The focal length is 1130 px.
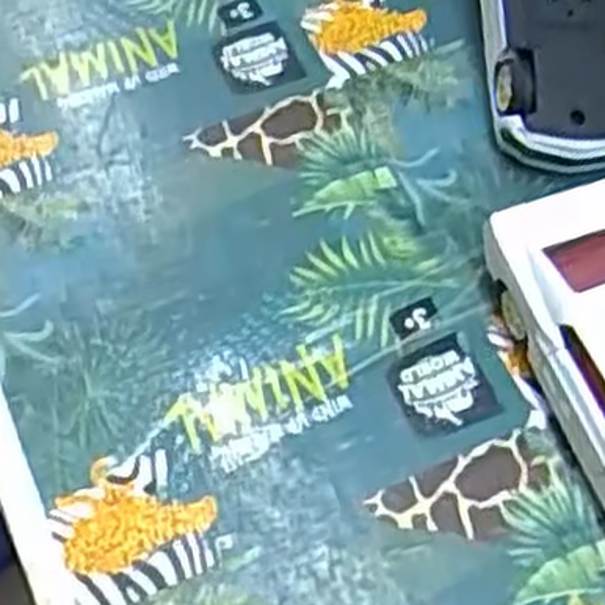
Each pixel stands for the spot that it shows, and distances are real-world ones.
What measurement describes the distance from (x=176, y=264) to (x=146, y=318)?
0.071 ft

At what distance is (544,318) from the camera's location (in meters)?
0.34

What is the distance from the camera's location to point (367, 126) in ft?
1.30

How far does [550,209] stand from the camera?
0.35 meters

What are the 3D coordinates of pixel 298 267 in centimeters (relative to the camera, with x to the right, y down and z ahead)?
(-0.1, -1.2, 37.0)

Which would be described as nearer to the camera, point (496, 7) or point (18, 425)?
point (18, 425)

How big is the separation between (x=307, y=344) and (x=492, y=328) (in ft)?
0.19

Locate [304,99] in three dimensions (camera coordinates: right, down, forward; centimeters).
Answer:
(0.1, -7.2, 40.0)

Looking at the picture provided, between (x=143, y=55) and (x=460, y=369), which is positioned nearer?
(x=460, y=369)

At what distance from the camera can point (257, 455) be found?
340mm

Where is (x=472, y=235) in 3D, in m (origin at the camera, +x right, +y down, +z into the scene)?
(0.057, -0.022, 0.379)

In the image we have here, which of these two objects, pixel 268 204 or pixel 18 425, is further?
pixel 268 204

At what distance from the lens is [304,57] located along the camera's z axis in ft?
1.34

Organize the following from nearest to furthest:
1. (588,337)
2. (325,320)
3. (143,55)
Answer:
(588,337)
(325,320)
(143,55)

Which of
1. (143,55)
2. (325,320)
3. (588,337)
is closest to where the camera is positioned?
(588,337)

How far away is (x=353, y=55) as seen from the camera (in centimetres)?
40.9

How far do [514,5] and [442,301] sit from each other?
10.7cm

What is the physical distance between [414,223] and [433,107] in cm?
5.0

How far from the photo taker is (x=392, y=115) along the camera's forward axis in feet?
1.31

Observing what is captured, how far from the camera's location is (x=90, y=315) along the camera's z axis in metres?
0.36

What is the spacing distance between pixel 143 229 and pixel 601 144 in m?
0.16

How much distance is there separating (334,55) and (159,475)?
166mm

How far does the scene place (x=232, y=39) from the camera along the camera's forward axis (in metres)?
0.41
